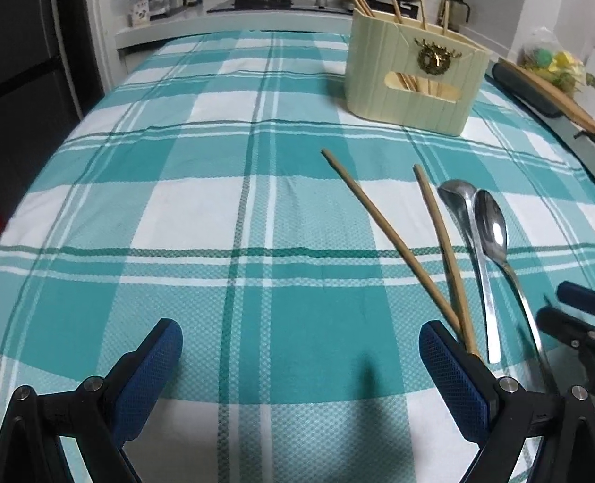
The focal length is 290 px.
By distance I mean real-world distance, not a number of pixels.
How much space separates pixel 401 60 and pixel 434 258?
0.21 meters

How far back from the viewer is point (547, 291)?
180 millimetres

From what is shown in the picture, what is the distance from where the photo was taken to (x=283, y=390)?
0.14 metres

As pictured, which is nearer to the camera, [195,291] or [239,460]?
[239,460]

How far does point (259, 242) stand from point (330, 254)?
4.8 centimetres

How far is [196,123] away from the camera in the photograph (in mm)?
290

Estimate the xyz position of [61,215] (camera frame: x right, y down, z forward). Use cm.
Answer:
(-21.3, -2.3, 19.9)

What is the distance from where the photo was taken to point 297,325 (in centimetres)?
16.0

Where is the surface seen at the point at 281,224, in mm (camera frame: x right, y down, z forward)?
(-11, -12, 206)

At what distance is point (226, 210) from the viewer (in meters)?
0.21

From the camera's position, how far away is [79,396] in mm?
57

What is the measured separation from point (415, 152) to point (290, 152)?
0.13m

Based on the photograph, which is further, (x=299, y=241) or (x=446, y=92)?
(x=446, y=92)

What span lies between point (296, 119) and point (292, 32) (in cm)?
49.1

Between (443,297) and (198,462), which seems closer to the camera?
(198,462)

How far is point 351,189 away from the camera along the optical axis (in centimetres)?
23.5

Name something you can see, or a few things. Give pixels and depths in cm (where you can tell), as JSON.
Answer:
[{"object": "cream utensil holder", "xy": [414, 74], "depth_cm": 26.2}, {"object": "teal checked cloth", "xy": [159, 220], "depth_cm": 20.2}, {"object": "wooden spatula", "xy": [551, 93]}]

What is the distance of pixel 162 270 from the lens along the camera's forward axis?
17.6cm
